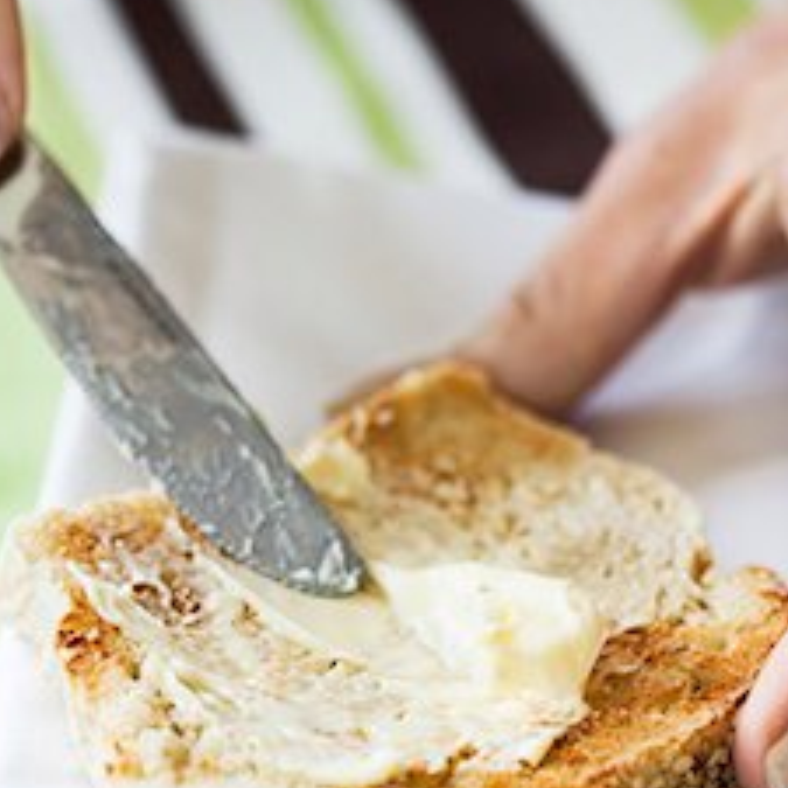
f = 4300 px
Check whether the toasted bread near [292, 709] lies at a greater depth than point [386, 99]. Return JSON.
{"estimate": false}
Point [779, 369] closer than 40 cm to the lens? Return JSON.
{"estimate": false}
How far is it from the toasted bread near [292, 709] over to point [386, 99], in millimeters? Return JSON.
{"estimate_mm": 254}
